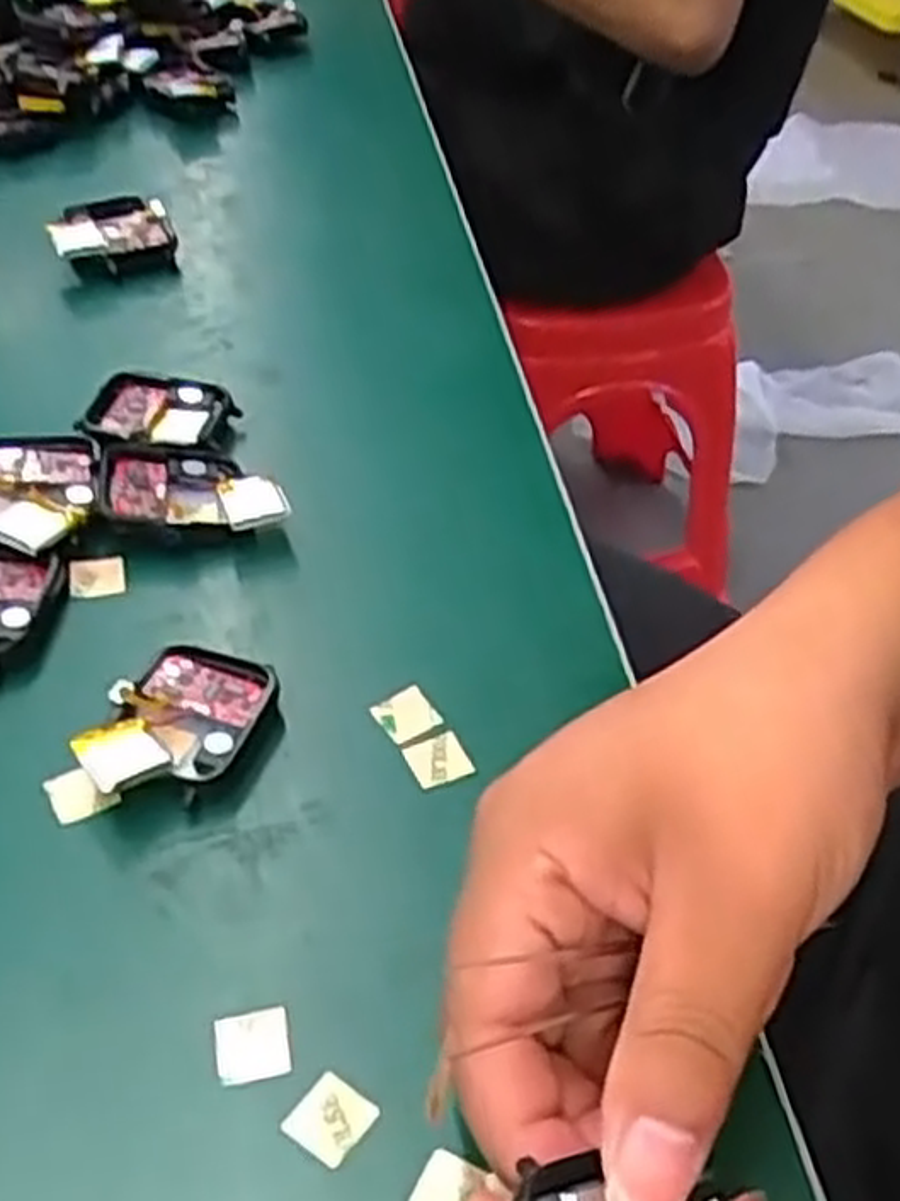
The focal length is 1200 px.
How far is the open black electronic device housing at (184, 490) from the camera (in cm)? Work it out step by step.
Endpoints: (101, 484), (288, 499)
Physical size ≈ 6.1 cm
Apparent size = √((288 − 101)² + (499 − 484)²) = 188 px
Distance = focal length × physical size / apparent size = 1200 × 6.1 / 188 = 38.9 cm
